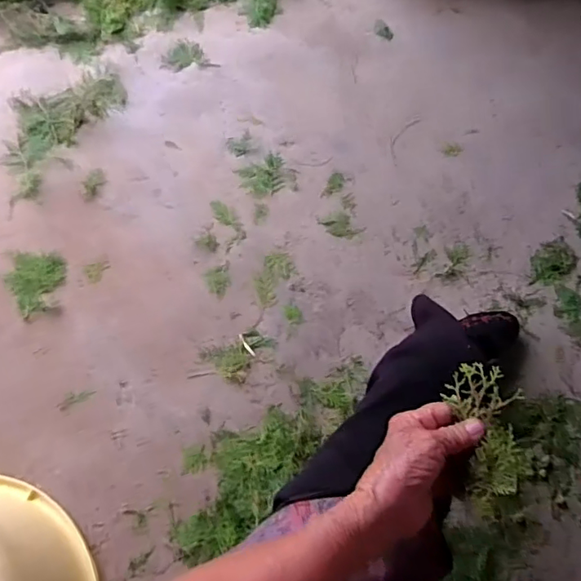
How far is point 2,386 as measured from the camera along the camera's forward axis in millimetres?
942

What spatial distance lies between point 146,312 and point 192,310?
0.271 feet

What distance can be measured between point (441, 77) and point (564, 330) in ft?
1.972

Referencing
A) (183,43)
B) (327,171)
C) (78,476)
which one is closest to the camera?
(78,476)

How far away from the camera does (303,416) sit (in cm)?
89.9

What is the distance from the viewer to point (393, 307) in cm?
97.2

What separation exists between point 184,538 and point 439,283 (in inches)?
23.74

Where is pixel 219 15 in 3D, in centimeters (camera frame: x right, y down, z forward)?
(-15.8, -61.6, 122.2)

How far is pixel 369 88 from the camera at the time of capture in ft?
3.815

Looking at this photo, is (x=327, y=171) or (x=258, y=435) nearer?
(x=258, y=435)

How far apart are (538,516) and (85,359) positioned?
772 mm

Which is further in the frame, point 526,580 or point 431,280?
point 431,280

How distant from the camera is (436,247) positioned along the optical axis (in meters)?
1.017

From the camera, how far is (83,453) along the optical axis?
2.945 ft

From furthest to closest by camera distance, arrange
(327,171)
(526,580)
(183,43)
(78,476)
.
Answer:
(183,43) → (327,171) → (78,476) → (526,580)

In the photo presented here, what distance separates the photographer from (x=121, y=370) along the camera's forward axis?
935 millimetres

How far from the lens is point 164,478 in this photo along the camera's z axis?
87.7 cm

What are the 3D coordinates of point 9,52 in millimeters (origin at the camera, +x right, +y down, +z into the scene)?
(-606, -512, 1180)

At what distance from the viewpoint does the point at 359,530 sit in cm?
39.3

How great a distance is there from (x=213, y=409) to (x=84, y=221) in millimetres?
441

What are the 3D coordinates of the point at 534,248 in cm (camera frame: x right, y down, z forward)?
(44.7, -7.7, 99.5)

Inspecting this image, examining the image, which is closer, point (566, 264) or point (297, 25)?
point (566, 264)

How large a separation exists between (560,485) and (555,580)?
135 millimetres
